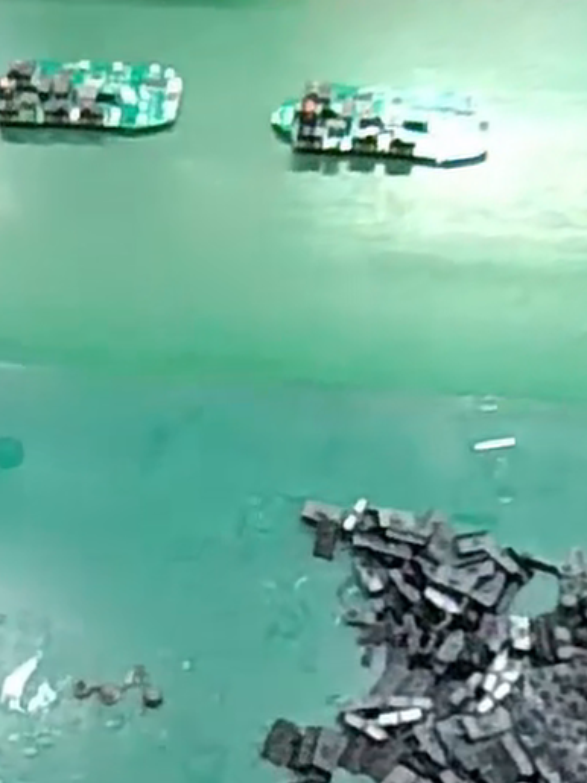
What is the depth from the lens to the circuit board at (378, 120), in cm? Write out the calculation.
Edge pixels: (271, 114), (488, 134)
Physical size parallel to the image plane ≈ 10.2 cm
Size in pixels = √((488 − 271)² + (134 − 114)²) = 218 px
Focal length ≈ 1130 px
Distance from the camera = focal length × physical size ÷ size in pixels = 1130 × 10.2 ÷ 218 = 52.9 cm
